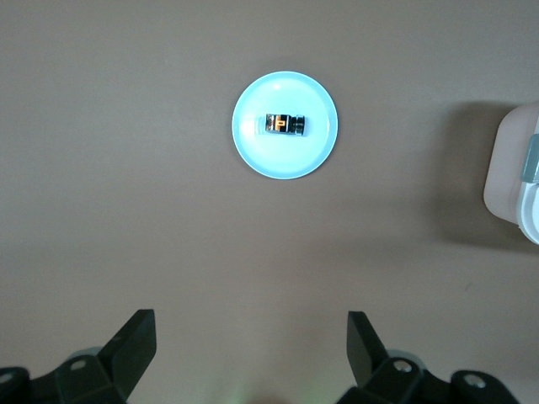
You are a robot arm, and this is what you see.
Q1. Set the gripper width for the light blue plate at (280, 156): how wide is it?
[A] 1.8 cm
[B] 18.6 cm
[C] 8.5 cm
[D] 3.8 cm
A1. B

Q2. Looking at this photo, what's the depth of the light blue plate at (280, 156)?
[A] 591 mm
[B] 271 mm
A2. A

